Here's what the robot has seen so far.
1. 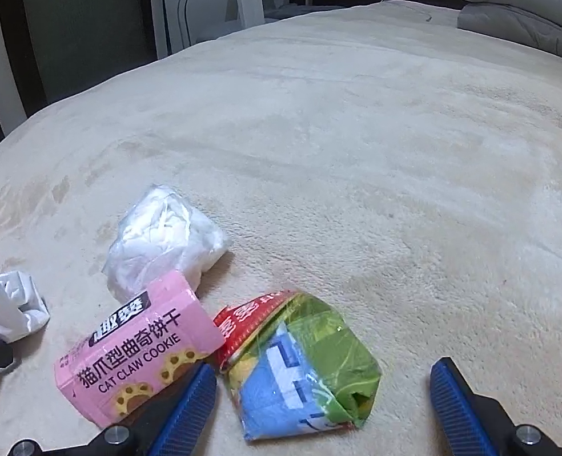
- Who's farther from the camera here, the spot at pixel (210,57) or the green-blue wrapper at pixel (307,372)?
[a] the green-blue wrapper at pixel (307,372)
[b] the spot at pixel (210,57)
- [b]
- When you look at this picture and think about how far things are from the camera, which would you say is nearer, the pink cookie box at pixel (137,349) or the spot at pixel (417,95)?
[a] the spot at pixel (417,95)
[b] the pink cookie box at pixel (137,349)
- [b]
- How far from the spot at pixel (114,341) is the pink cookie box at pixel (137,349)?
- 1 cm
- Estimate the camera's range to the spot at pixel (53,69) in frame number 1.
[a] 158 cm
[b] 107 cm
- [b]
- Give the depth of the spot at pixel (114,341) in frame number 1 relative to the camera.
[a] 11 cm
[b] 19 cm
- [a]
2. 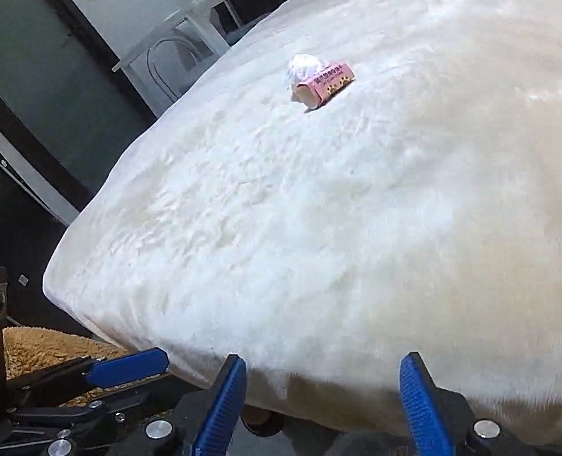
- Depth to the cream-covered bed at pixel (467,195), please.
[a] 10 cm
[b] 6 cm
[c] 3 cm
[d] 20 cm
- [d]
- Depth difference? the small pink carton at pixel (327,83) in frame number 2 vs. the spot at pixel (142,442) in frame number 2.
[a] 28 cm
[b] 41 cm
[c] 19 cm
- [a]
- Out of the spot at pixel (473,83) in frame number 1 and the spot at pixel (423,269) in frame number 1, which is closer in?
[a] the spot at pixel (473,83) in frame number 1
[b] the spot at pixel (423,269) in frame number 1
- [b]
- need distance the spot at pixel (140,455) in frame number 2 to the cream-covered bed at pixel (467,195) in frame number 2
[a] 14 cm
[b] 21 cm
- [b]
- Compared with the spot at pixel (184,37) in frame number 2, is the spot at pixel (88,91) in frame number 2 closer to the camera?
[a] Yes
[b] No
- [a]
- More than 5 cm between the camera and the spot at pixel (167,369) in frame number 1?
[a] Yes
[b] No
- [a]
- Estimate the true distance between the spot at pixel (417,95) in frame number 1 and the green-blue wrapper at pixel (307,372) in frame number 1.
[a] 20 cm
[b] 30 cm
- [b]
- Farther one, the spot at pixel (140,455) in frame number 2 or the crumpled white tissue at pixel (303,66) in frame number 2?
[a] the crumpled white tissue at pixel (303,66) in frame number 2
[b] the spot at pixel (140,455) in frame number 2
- [a]
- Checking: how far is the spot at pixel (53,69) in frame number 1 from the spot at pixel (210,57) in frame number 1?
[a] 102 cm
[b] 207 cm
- [a]
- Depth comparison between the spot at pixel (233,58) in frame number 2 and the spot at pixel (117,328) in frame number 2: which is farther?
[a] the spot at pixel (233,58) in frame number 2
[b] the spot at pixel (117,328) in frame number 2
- [a]
